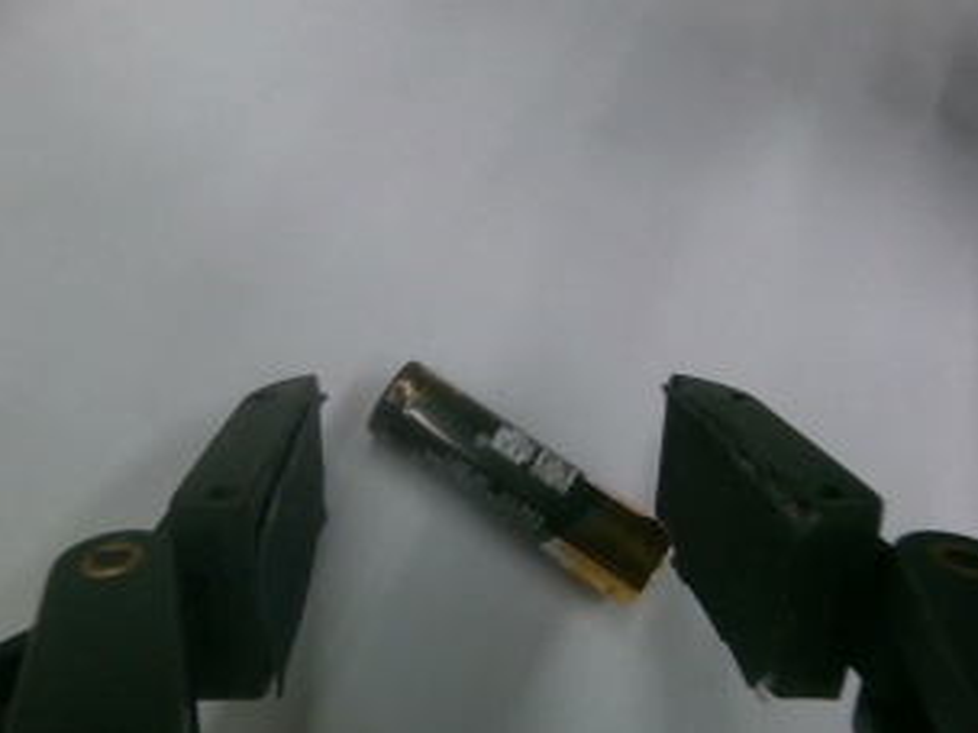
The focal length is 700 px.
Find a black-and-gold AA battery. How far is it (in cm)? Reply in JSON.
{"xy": [605, 540], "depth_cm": 10.5}
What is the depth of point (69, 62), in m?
0.15
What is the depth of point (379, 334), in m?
0.13
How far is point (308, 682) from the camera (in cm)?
10.2
